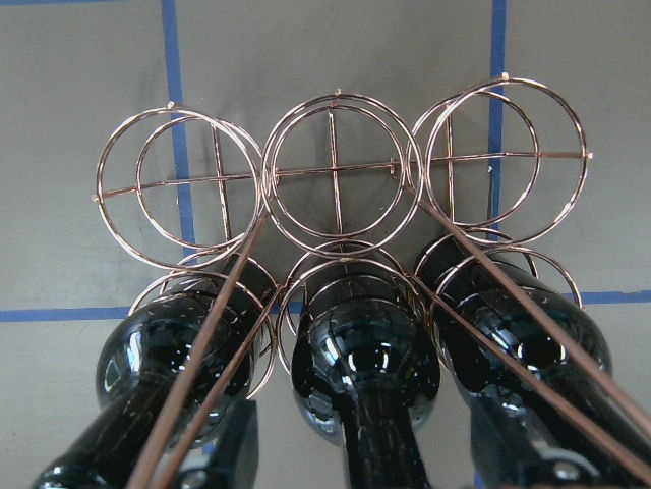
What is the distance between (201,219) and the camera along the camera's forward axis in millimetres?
368

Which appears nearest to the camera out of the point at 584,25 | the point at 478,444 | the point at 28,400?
the point at 478,444

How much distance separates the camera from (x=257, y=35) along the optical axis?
34.1cm

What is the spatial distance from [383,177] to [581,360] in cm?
20.5

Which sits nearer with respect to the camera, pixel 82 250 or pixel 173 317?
pixel 173 317

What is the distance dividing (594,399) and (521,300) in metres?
0.055

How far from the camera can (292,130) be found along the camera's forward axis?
35.5cm

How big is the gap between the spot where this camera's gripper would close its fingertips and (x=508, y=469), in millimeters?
47

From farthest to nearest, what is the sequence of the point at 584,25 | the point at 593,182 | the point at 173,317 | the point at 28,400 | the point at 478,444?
the point at 28,400, the point at 593,182, the point at 584,25, the point at 173,317, the point at 478,444

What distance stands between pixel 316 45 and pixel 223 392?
0.251m

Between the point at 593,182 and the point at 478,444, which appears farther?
the point at 593,182

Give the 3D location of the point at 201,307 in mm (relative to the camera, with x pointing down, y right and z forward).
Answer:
(32, -63, 228)

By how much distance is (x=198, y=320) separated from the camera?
21.7 cm

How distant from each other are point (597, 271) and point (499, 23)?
0.208 meters

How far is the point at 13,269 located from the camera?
375mm

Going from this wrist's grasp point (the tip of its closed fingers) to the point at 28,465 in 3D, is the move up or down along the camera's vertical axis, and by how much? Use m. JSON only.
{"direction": "down", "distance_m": 0.137}

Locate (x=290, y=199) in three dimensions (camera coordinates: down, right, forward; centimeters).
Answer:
(-3.3, -3.2, 36.6)

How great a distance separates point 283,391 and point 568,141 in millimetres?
304

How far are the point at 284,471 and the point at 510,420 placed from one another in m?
0.326

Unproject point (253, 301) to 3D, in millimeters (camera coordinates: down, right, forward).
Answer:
(34, -45, 272)

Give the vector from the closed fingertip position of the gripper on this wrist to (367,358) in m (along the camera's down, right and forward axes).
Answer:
(-0.012, 0.004, 0.034)

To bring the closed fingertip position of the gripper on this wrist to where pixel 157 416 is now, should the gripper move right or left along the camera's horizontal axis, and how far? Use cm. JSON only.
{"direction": "left", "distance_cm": 7.3}

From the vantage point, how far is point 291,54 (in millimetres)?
343

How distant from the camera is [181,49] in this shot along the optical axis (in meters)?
0.342

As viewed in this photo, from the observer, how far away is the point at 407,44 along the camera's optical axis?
34.3cm

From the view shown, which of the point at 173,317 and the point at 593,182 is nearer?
the point at 173,317

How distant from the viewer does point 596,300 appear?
385 mm
